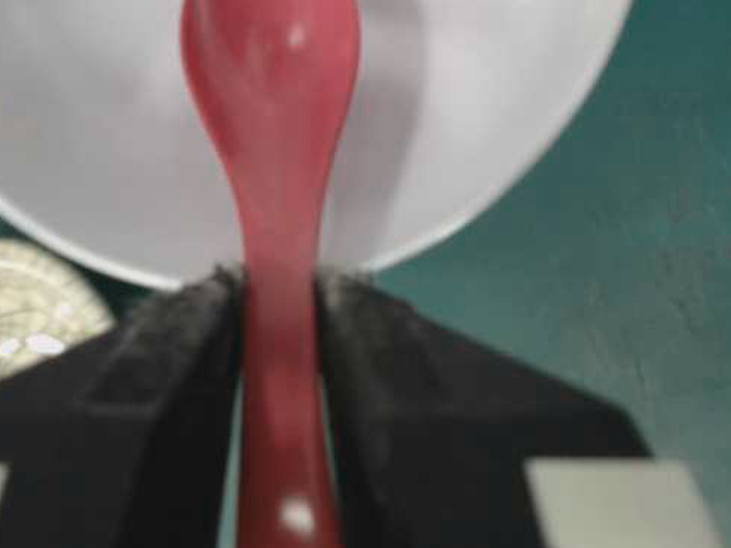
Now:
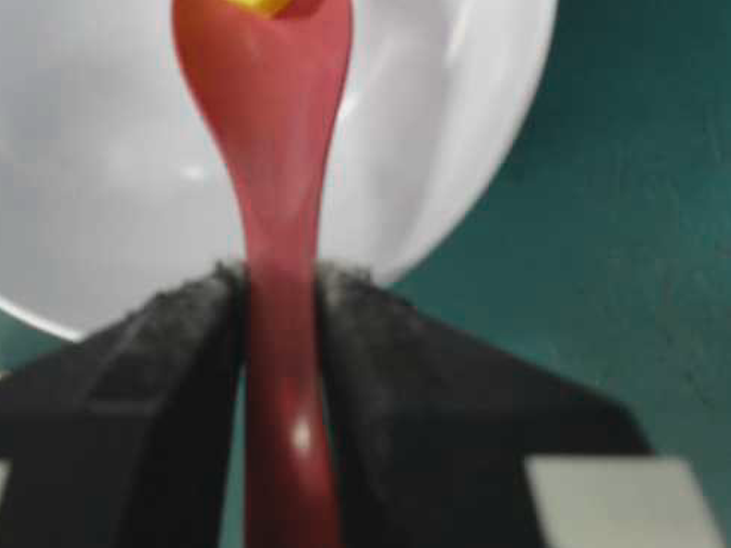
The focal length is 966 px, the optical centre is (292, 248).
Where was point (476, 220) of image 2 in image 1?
hidden
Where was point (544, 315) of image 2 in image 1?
[538, 229]
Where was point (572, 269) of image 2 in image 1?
[573, 188]
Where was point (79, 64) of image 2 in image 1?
out of view
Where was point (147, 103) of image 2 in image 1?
out of view
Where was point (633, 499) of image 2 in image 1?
on the gripper
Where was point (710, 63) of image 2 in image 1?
out of view
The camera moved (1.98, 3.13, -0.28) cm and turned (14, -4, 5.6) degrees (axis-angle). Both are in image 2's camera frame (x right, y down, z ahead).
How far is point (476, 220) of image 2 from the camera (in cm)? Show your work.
Same point in image 1: hidden, so can't triangulate
Depth ≈ 24.9 cm
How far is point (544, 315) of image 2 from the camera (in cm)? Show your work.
Same point in image 1: (538, 229)
Lens distortion: small
Corrected for the turn = (538, 229) rotated by (-14, 4, -5.6) degrees = (627, 442)
Parallax in y = 442 - 315 = 127 px
Pixels from centre = 442 - 248 = 194 px
Depth = (focal length * move down - pixels from centre * move ahead) / parallax = (966 * 3.13 - 194 * (-0.28)) / 127 = (3023.58 - (-54.32)) / 127 = 3077.9 / 127 = 24.2 cm
